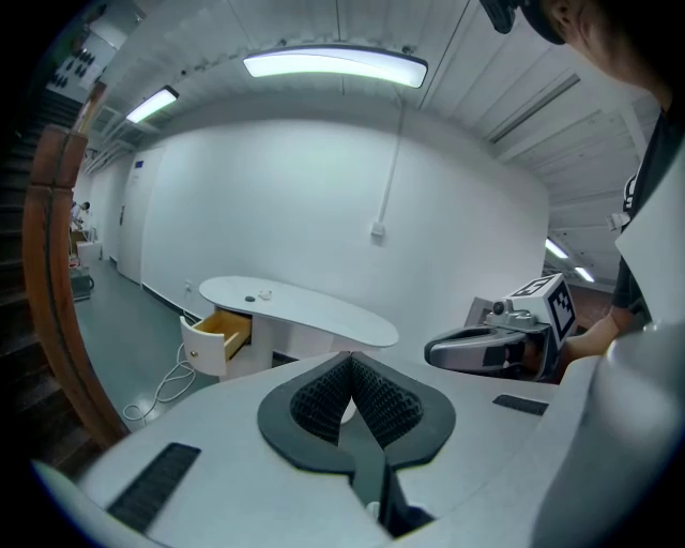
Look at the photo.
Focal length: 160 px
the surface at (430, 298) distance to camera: 49.1 inches
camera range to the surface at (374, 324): 36.3 inches
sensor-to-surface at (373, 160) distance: 44.2 inches
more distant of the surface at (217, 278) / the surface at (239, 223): The surface at (239, 223)
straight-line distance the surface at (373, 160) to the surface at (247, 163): 43.5 inches
